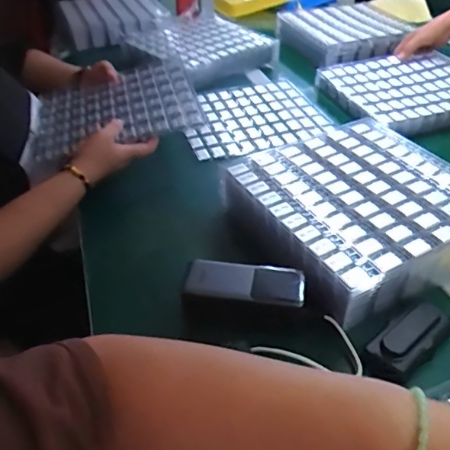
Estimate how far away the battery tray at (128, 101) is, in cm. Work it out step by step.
Opposite edges: (33, 141), (196, 94)
Physical size ~ 29.2 cm
Size in pixels = sqrt((196 - 33)**2 + (141 - 94)**2) = 170 px
Focal length ~ 480 px
Depth = focal length * physical size / size in pixels = 480 * 29.2 / 170 = 82.4 cm
